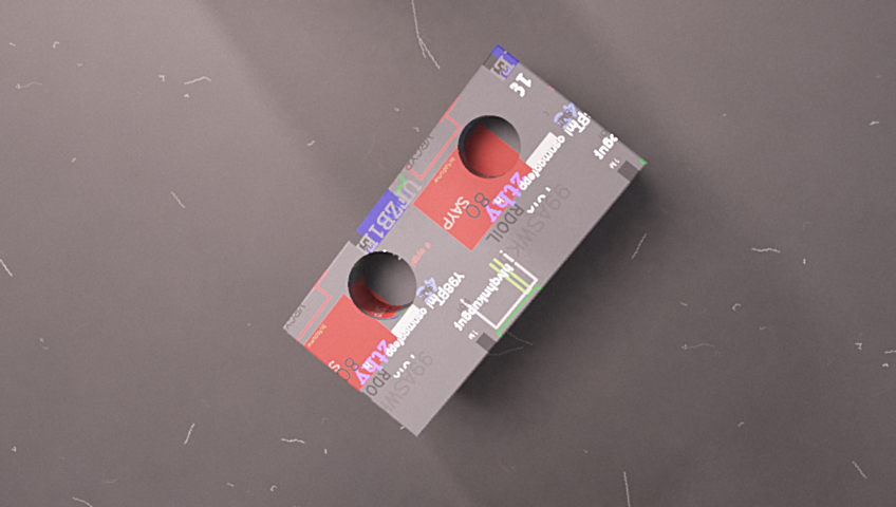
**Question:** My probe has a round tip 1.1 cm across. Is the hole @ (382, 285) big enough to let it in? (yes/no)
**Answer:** yes

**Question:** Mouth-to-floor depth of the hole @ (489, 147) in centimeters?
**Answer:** 1.5

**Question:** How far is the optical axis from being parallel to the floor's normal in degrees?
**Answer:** 12

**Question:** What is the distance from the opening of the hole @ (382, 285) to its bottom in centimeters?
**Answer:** 2.0

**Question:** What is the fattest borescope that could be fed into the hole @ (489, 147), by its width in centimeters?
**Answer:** 1.7

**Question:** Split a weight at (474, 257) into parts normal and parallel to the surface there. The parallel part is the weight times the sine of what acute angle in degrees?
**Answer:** 0

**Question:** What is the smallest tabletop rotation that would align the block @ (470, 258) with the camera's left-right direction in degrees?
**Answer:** 52

